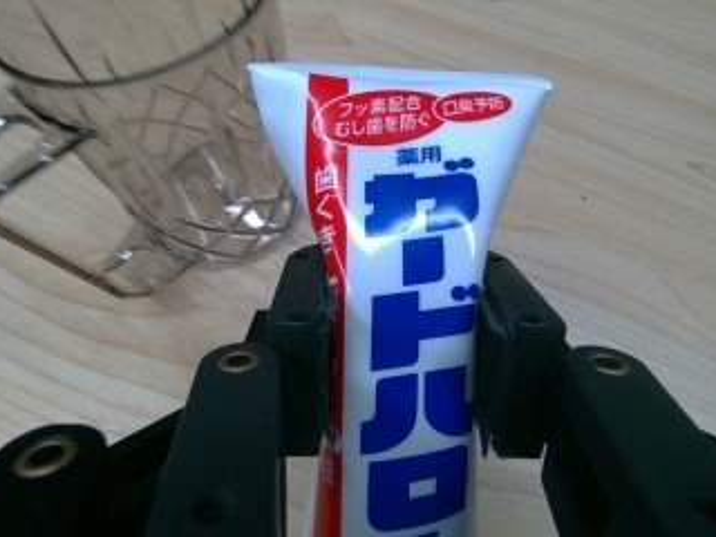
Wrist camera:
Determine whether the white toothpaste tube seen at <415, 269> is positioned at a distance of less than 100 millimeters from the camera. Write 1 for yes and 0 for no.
1
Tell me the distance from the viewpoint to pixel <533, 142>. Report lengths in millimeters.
The depth is 222 millimeters.
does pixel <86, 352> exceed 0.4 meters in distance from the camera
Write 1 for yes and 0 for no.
0
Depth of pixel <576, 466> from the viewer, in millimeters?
That's 67 millimeters.
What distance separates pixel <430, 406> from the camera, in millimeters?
Around 86 millimeters.
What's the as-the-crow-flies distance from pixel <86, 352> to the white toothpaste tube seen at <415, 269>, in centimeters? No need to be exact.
About 16 centimeters.
